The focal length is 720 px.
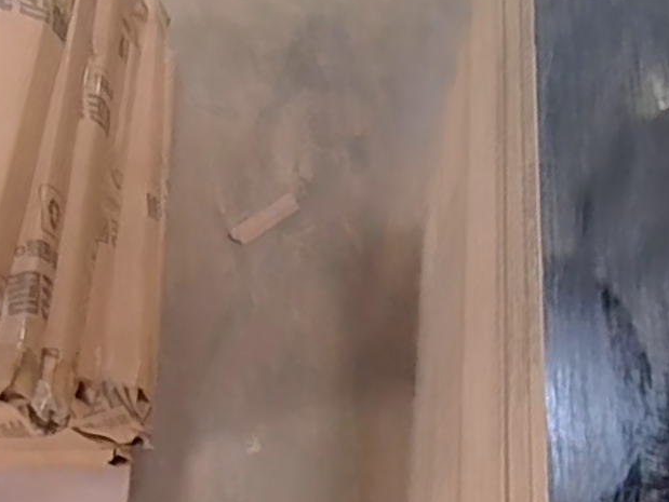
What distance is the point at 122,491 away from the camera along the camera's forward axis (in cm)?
121.1

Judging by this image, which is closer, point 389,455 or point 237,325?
point 389,455

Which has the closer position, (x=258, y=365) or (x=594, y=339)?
(x=594, y=339)

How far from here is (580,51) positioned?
0.67m

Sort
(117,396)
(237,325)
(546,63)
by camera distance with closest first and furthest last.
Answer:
(546,63) → (117,396) → (237,325)

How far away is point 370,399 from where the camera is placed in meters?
1.41

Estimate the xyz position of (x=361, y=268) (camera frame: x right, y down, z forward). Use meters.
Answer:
(0.056, 0.037, 1.598)

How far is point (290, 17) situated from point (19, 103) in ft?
4.16

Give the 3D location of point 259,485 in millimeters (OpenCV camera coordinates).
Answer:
(-143, 442, 1370)

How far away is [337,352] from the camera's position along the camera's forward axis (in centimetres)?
145.7

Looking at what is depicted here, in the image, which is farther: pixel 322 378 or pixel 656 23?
pixel 322 378

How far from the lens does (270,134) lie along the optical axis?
172.7cm

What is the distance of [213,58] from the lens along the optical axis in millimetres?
1875

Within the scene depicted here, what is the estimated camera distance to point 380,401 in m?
1.40

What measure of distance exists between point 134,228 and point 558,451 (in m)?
0.86

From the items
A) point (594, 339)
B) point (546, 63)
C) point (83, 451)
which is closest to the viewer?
point (594, 339)

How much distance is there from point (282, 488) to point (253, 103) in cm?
94.0

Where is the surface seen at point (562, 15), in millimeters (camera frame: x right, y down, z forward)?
(211, -220, 686)

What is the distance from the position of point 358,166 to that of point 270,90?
330 mm

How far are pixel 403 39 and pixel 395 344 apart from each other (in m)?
0.87

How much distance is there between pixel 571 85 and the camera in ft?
2.14

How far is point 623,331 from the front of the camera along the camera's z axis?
55.0cm

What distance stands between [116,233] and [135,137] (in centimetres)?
21.0
